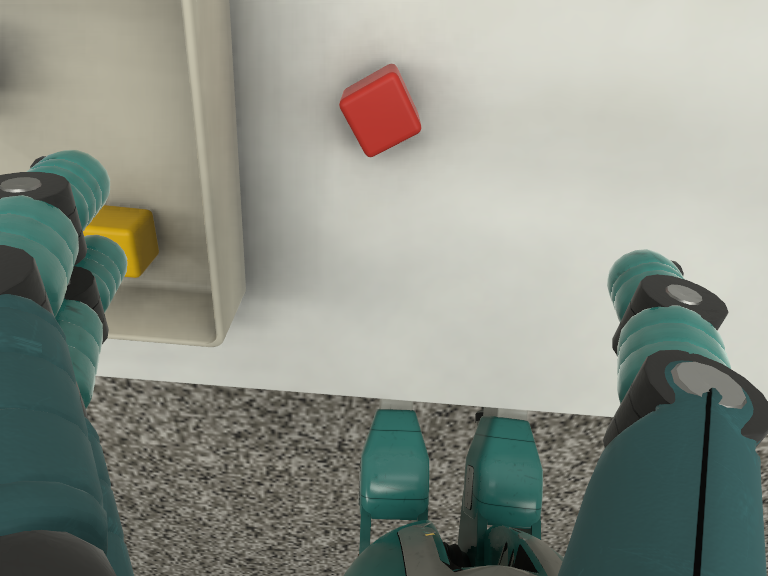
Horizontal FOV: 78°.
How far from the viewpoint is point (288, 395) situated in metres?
1.486

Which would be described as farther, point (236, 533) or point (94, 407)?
point (236, 533)

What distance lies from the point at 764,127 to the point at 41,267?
0.296 m

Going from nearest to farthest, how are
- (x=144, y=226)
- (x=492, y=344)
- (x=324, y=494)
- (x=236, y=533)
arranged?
(x=144, y=226) → (x=492, y=344) → (x=324, y=494) → (x=236, y=533)

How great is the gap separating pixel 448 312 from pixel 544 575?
1.356 feet

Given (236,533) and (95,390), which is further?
(236,533)

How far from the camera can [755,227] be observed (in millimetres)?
260

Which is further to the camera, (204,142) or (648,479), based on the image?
(204,142)

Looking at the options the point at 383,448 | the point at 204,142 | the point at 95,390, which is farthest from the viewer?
the point at 95,390

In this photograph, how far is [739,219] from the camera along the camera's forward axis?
25.8 cm

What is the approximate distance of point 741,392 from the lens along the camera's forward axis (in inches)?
3.07

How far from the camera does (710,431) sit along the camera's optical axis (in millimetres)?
70

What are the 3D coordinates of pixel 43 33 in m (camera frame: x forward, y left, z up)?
(0.205, 0.148, 0.111)

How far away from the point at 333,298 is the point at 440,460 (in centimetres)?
152.0

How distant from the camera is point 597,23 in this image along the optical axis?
8.12 inches

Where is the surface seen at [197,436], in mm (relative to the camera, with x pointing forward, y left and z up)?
(1594, 630, -502)

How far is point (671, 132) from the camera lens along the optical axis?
0.761 feet

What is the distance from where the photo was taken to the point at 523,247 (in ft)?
0.877

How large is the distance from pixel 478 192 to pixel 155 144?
0.164m

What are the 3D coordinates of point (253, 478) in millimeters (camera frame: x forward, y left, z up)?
(1721, 476, -695)

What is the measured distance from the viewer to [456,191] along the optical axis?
0.817ft

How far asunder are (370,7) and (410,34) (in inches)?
0.80

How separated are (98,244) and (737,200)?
0.295 meters
